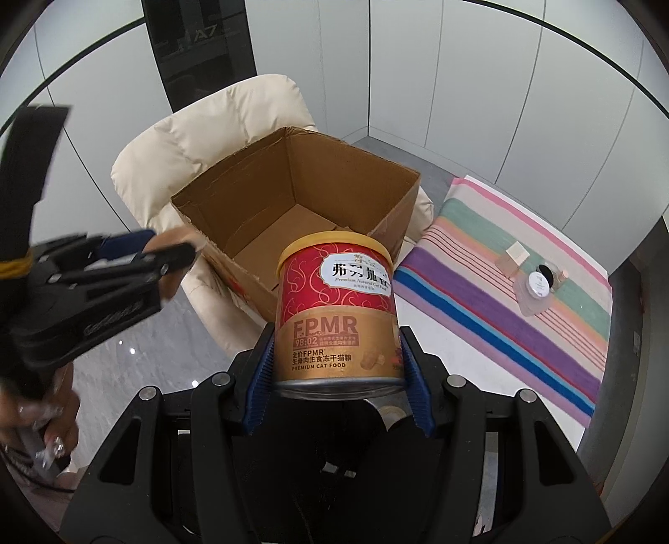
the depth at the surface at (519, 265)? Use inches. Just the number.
15.9

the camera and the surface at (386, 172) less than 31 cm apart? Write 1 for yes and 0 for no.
0

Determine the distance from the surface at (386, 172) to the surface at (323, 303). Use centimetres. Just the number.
35.5

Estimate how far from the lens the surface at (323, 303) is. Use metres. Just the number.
0.090

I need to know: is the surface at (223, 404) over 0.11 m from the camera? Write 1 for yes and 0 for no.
0

